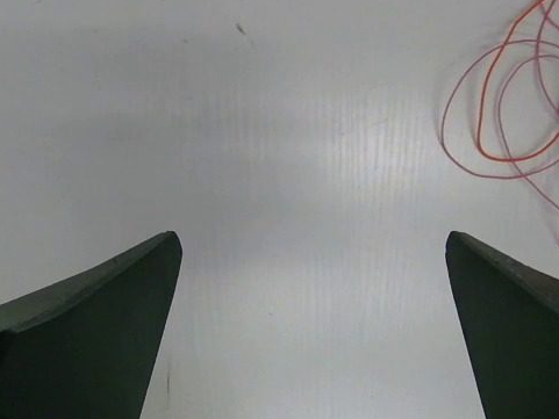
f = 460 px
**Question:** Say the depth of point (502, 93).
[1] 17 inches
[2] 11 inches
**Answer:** [2] 11 inches

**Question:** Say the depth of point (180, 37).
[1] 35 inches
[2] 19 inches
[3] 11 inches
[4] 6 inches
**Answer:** [3] 11 inches

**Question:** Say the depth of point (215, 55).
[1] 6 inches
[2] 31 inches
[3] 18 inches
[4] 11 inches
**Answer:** [4] 11 inches

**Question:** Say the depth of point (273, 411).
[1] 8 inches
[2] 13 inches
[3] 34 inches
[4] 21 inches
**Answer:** [2] 13 inches

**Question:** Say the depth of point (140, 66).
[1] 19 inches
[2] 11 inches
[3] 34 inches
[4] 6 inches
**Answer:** [2] 11 inches

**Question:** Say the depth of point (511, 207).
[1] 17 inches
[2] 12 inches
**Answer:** [2] 12 inches

